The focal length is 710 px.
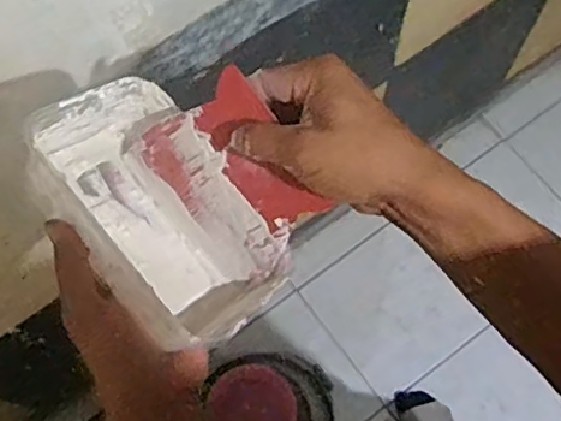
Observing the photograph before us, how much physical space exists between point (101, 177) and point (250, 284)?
121 mm

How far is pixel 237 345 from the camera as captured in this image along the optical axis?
4.894 ft

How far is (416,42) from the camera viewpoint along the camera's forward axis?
104.1 cm

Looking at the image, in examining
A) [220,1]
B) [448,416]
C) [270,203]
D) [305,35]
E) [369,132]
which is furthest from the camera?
[448,416]

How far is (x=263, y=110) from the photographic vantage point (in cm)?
43.5

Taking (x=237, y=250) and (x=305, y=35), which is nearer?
(x=237, y=250)

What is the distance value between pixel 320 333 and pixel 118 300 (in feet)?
3.505

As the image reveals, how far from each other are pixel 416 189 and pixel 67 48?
1.133 ft

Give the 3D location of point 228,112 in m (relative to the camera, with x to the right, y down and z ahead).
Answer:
(-0.033, -0.062, 0.443)

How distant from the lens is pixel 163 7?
631mm

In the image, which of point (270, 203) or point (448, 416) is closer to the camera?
point (270, 203)

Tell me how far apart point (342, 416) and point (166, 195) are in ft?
3.284

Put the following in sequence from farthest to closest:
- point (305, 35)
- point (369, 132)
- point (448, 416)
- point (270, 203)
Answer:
point (448, 416) > point (305, 35) > point (270, 203) > point (369, 132)

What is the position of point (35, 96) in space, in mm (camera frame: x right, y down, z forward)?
(-213, -99, 608)

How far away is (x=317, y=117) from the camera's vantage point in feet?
1.349

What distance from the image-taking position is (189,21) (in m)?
0.668

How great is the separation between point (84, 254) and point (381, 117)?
190mm

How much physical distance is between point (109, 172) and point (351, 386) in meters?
1.078

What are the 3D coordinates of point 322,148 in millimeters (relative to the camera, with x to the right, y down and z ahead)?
(24, -35, 398)

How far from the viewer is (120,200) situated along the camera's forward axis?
1.514 feet

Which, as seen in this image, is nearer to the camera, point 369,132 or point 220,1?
point 369,132

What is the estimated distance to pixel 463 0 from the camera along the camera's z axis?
1021mm

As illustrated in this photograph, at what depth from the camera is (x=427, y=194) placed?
402mm
